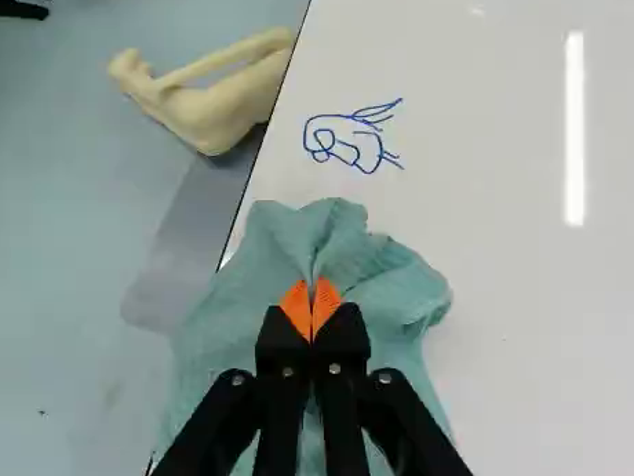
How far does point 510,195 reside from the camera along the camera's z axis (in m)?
0.286

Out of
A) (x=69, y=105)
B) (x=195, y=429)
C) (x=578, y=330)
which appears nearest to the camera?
(x=195, y=429)

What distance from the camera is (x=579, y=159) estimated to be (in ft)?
0.975

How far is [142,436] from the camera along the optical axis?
92.4 cm

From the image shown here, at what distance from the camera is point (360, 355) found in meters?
0.134

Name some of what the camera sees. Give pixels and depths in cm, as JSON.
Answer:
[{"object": "small looping blue line drawing", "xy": [353, 140], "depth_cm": 31.5}]

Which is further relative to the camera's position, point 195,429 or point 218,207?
point 218,207

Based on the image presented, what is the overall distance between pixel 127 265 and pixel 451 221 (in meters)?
1.146

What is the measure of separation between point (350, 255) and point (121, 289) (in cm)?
112.3

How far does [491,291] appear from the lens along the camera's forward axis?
0.833 feet

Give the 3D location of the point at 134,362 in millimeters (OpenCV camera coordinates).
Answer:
(-564, 383, 1000)

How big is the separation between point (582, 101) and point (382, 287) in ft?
0.968

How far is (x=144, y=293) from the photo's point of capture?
1.080 m

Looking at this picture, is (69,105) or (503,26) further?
(69,105)

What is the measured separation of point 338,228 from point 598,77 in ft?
1.098

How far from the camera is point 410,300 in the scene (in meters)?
0.208

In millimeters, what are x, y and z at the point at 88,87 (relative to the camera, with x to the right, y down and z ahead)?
(-1044, -688, 1469)

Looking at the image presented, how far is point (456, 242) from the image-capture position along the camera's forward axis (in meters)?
0.271
